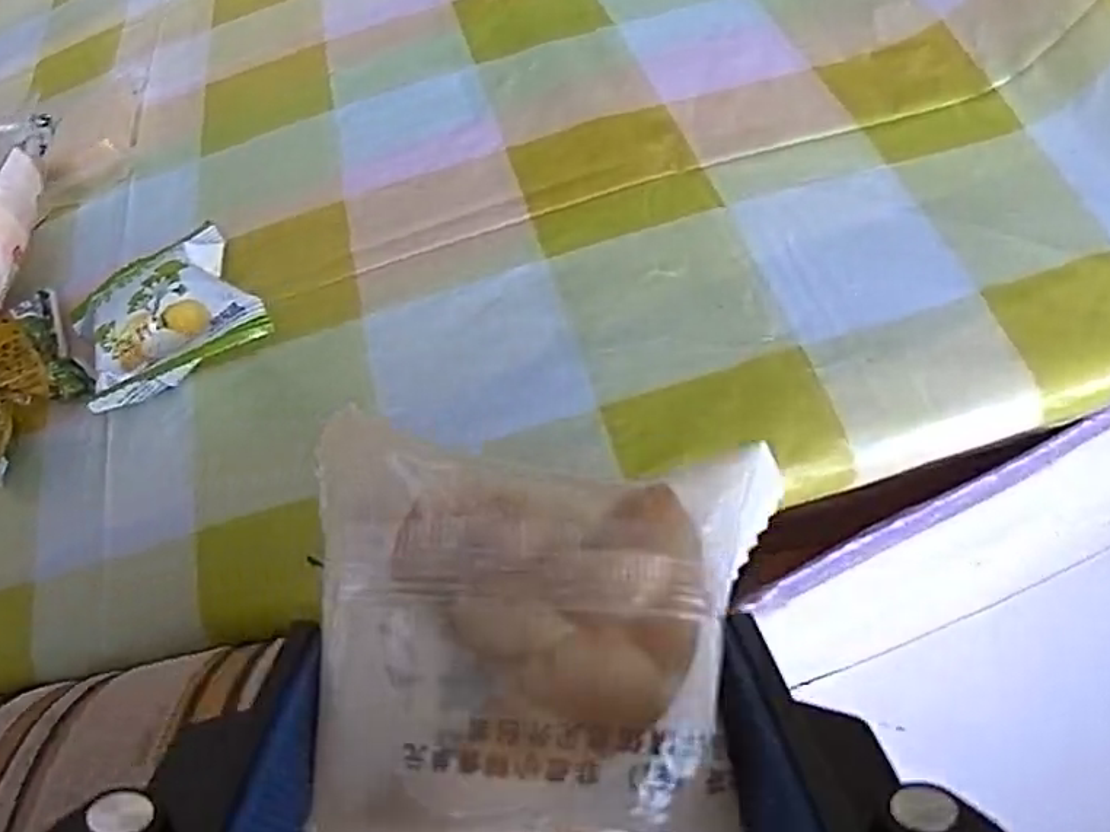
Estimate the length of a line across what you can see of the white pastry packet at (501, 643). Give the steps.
Real size ≈ 5.2 cm
Endpoints: (323, 637), (719, 652)
Apparent size = √((719 - 323)² + (652 - 637)²) = 396 px
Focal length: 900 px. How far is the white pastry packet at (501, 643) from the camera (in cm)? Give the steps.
Depth = focal length × real size / apparent size = 900 × 5.2 / 396 = 11.8 cm
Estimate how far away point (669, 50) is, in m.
0.309
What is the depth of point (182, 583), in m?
0.225
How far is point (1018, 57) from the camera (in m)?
0.260
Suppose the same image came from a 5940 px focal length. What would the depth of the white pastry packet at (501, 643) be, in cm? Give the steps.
Depth = focal length × real size / apparent size = 5940 × 5.2 / 396 = 78.0 cm
